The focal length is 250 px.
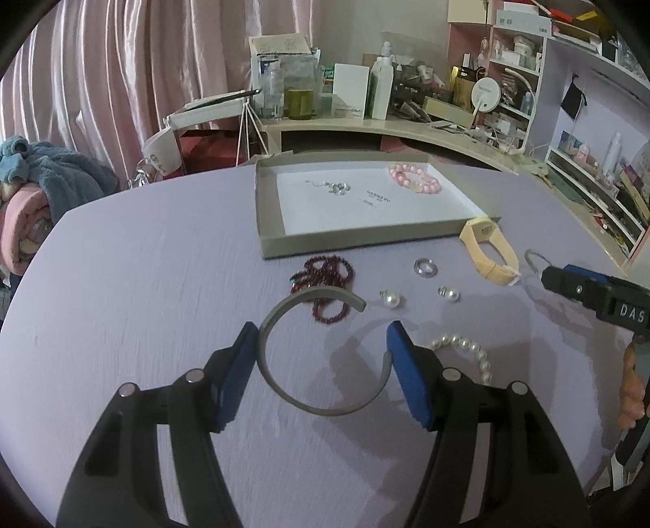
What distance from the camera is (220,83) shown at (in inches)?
26.95

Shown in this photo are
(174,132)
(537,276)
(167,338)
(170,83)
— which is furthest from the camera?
(170,83)

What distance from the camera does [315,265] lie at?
0.732 ft

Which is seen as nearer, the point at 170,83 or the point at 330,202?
the point at 330,202

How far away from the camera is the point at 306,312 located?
0.189m

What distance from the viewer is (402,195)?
32.1 centimetres

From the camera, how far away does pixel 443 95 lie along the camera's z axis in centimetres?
84.2

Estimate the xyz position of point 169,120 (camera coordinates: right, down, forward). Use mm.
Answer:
(-388, -365, 459)

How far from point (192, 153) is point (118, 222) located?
391 millimetres

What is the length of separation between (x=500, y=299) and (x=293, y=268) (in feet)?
0.677

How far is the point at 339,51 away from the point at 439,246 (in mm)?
1010

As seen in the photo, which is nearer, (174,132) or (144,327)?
(144,327)

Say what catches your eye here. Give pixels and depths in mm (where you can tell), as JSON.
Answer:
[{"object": "dark red bead string", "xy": [329, 280]}, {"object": "white pearl bracelet", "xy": [466, 345]}, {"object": "yellow watch band", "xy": [487, 252]}, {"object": "silver ring", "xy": [425, 267]}, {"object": "pink bead bracelet", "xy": [414, 178]}, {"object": "shallow beige tray", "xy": [365, 240], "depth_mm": 235}]

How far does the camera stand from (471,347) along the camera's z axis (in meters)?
0.163

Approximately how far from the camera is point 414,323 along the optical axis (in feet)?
0.603

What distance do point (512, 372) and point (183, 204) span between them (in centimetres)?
41.2

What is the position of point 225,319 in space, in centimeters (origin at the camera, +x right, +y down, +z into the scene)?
(-7.6, 4.2, 18.0)

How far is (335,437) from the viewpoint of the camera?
125 mm
